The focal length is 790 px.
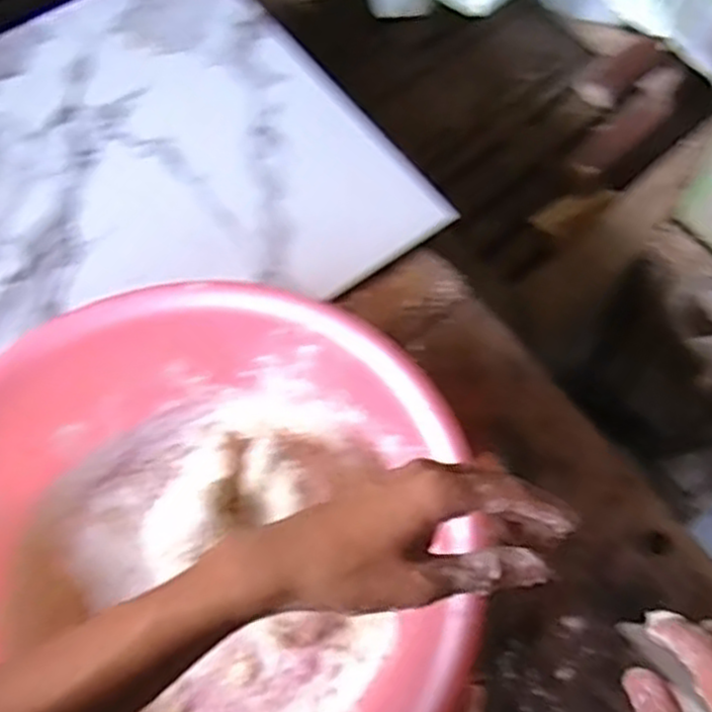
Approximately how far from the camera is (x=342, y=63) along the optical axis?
133.6 cm

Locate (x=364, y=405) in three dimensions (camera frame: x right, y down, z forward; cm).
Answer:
(0.8, 3.9, 63.3)

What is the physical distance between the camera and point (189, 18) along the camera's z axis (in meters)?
0.93

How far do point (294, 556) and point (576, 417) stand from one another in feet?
1.35

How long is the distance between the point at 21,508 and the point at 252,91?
0.48 meters

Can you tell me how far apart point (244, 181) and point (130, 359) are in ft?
0.80

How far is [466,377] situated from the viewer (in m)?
0.73

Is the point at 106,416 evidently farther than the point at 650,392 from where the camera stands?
No

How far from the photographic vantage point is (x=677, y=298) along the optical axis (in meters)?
0.89

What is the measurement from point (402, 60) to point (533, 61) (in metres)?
0.23

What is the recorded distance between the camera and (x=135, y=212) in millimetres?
812

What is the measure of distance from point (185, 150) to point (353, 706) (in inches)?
22.12

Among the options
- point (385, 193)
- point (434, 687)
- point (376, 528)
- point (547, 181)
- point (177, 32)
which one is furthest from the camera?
point (547, 181)

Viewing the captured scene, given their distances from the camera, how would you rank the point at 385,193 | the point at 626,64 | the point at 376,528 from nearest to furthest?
the point at 376,528 < the point at 385,193 < the point at 626,64

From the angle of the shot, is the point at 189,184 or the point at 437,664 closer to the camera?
the point at 437,664

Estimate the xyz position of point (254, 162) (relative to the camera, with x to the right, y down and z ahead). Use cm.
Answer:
(-10.3, -20.1, 82.7)

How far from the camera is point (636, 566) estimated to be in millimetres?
634

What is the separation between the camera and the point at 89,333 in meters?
0.65

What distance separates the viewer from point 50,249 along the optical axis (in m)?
0.81

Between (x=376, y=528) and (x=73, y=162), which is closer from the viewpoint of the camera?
(x=376, y=528)

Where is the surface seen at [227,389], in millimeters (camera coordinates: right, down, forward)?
(-109, 28, 701)

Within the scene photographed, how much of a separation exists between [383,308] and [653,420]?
597mm

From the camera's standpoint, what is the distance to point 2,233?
0.82 meters
